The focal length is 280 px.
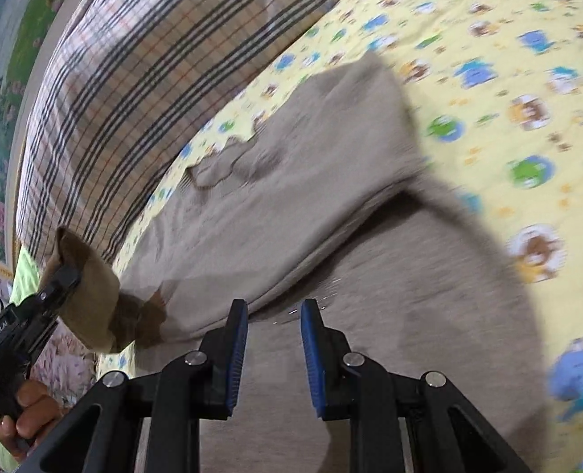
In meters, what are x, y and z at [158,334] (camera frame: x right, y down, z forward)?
(-0.189, 0.141, 0.345)

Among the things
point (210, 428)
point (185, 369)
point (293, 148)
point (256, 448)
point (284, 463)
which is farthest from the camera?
point (293, 148)

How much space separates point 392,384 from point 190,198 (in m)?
0.403

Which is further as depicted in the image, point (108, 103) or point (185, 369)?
point (108, 103)

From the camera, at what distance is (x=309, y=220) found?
227 millimetres

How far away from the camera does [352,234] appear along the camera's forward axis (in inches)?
7.39

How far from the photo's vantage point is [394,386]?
7.0 cm

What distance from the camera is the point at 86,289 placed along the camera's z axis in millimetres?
197

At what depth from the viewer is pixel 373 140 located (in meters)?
0.190

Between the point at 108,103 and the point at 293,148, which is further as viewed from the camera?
the point at 108,103

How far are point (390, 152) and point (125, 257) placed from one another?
616 millimetres

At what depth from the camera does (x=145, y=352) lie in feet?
1.188

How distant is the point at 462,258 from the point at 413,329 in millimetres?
46

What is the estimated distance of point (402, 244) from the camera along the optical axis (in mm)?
158

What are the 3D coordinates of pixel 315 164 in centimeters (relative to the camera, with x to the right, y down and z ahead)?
(2.3, -6.7, 25.3)

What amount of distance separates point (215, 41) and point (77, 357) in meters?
0.805

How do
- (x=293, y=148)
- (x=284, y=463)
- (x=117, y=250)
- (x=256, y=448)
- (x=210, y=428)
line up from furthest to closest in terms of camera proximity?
(x=117, y=250) → (x=293, y=148) → (x=210, y=428) → (x=256, y=448) → (x=284, y=463)

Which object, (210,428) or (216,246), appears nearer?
(210,428)

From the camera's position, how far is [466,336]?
110mm

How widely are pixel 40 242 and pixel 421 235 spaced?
90.7cm

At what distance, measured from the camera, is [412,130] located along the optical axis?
0.592 feet

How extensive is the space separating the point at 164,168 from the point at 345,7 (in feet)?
1.475

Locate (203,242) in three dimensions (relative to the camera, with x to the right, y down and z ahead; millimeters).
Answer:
(-116, 8, 354)
